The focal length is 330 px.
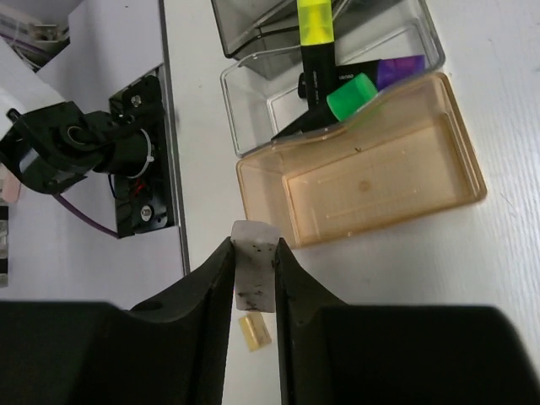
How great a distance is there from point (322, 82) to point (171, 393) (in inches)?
10.12

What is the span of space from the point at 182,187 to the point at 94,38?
318 millimetres

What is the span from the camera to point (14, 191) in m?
0.642

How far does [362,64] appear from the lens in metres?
0.266

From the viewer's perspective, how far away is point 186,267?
1.269 feet

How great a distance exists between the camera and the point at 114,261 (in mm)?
462

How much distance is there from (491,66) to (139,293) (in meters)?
0.438

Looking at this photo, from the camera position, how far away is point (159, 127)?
412mm

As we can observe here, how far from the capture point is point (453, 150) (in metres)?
0.243

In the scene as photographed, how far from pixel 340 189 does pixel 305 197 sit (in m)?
0.034

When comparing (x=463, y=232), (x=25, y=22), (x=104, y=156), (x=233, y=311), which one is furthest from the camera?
(x=25, y=22)

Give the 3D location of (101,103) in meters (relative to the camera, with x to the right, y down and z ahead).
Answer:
(-0.256, -0.158, 0.497)

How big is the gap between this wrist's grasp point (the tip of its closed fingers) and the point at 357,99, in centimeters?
14.9

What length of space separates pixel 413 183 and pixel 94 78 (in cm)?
49.5

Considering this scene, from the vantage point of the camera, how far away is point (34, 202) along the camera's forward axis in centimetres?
61.0

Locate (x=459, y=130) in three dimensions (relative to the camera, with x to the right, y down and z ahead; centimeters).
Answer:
(13.6, -5.6, 23.6)

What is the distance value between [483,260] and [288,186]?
6.67 inches

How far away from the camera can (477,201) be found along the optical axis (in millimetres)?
234

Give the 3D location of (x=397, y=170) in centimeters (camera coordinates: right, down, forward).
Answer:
(10.2, -3.0, 26.4)

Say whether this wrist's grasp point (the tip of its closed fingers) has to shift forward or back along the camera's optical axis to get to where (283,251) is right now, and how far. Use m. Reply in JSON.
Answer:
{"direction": "back", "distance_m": 0.025}

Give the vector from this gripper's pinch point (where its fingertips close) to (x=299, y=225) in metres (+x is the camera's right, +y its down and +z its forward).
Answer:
(0.033, 0.000, 0.160)

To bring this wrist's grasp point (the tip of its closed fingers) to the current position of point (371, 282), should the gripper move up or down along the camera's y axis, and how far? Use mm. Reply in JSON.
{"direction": "down", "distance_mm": 45}

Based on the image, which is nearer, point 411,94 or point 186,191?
point 411,94

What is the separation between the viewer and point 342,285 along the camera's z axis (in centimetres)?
28.5

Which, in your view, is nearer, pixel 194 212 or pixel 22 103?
pixel 22 103

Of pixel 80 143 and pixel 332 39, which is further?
pixel 80 143

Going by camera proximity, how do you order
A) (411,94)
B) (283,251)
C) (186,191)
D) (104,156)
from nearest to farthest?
(283,251) < (411,94) < (104,156) < (186,191)
